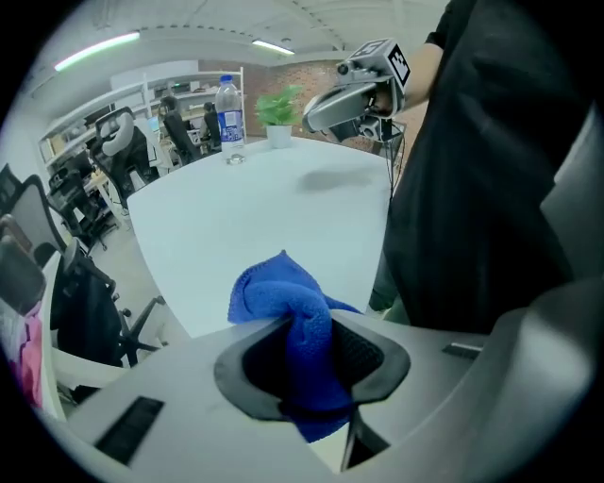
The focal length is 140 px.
Input: Who is nearer to the camera, the surface at <248, 264> or the surface at <266, 115>?
Output: the surface at <248, 264>
Input: Who is nearer to the camera, the surface at <208, 219> or the surface at <282, 145>?
Output: the surface at <208, 219>
Input: Who is nearer to the camera, the surface at <209, 190> or the surface at <182, 299>?
Output: the surface at <182, 299>
Input: What's the distance from my viewpoint to the surface at <237, 191>?
Output: 25.5 cm
Input: Can you estimate how far the surface at <266, 115> is from the surface at <248, 264>?
Output: 53.1 cm
Input: What's the length of the vector from the surface at <282, 145> to the surface at <237, 191>?
Output: 35.5 cm
